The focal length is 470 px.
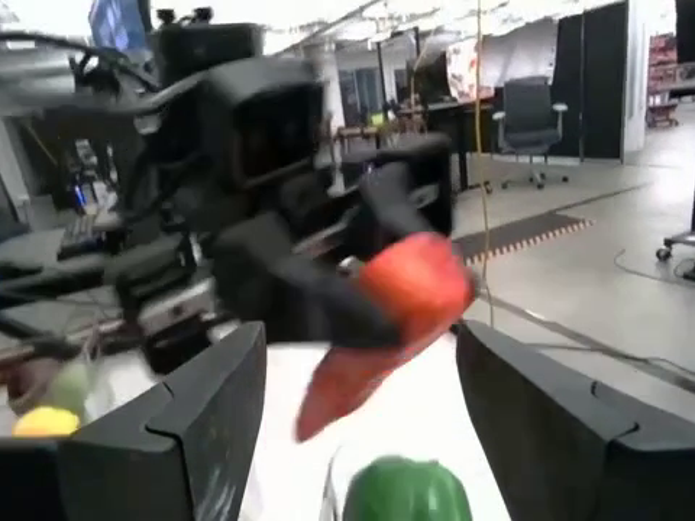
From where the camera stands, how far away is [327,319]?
16.5cm

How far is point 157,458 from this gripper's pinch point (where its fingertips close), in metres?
0.063

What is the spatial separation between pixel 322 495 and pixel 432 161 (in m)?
0.299

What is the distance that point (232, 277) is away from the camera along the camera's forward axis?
0.652ft

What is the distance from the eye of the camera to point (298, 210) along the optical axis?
223mm

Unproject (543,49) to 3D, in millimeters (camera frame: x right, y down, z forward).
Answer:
(2156, -2323, 5304)

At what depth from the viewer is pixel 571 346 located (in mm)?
2247

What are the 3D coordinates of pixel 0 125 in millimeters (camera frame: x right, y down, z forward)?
(-3160, -1235, 4067)

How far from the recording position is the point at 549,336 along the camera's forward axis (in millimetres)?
2350

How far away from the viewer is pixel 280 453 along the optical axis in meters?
0.452

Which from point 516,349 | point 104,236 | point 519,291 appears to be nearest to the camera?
point 516,349

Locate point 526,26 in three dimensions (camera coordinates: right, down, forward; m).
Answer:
(1.949, -2.558, 5.252)

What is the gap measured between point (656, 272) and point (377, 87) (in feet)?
11.471

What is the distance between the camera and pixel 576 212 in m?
4.297

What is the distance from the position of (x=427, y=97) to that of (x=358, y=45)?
0.993m

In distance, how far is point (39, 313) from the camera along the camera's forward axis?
84.9cm

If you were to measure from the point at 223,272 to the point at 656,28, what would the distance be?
6.569 meters

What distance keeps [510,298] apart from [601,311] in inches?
18.43

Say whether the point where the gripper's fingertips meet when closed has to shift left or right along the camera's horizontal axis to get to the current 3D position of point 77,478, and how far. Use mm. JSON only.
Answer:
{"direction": "left", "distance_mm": 26}

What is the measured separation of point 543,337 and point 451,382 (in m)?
2.004

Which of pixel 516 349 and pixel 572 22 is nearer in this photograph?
pixel 516 349

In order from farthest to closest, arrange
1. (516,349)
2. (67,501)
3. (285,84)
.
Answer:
(285,84), (516,349), (67,501)

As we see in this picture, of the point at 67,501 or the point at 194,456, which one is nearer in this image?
the point at 67,501

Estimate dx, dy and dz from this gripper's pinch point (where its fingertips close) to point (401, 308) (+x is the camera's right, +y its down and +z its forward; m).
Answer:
(0.014, -0.003, 0.050)

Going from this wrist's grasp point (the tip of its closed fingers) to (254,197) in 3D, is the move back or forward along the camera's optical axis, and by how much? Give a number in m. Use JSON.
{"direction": "forward", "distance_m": 0.112}

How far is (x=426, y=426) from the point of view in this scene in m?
0.469

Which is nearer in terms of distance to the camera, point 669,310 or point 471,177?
point 669,310
